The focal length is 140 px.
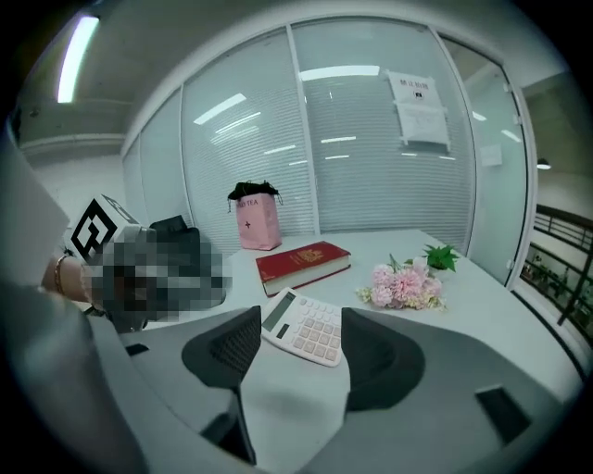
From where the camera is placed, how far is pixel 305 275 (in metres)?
0.37

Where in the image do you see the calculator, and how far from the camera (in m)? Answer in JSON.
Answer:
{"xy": [306, 329], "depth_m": 0.222}

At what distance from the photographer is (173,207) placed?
1110 millimetres

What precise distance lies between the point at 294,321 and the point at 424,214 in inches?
36.85

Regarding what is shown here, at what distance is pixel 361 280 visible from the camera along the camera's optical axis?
35.7 centimetres

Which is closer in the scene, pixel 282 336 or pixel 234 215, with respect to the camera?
pixel 282 336

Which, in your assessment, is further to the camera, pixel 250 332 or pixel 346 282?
pixel 346 282

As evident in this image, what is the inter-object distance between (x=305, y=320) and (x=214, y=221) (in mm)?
1104

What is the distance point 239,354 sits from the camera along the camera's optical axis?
0.06 m

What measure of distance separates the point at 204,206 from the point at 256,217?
2.331 feet

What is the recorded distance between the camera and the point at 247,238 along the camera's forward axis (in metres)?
0.71

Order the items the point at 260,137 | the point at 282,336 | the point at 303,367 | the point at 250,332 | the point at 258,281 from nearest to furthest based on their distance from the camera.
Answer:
the point at 250,332 < the point at 303,367 < the point at 282,336 < the point at 258,281 < the point at 260,137

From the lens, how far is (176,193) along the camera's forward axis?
104.8 centimetres

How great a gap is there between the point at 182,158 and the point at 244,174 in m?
0.73

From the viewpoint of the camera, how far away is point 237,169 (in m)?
0.86

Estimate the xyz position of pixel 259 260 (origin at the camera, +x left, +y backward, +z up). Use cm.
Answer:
(13.1, -45.2, -7.2)

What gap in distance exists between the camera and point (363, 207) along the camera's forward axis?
76.1cm

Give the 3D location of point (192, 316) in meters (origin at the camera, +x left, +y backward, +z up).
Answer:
(0.274, -0.280, -0.198)
